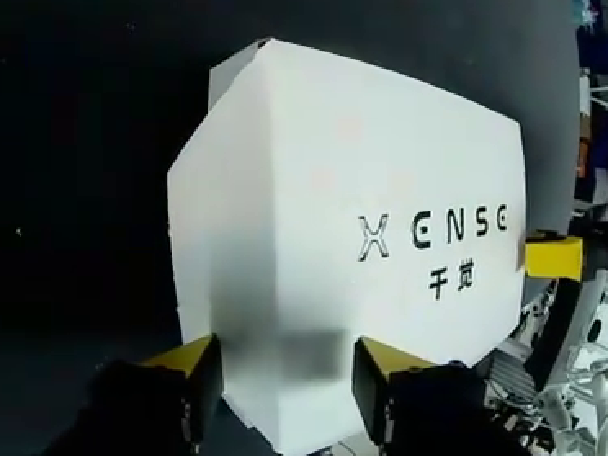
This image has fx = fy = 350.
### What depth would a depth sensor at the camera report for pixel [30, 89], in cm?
roughly 8.4 centimetres

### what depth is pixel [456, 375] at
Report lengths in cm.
roughly 8.3 centimetres

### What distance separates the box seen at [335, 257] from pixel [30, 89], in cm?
roughly 12.4 centimetres

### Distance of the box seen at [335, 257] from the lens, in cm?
roughly 11.7 centimetres

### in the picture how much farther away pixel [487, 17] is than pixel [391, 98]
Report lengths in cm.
roughly 9.9 centimetres

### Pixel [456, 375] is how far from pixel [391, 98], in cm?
roughly 9.8 centimetres

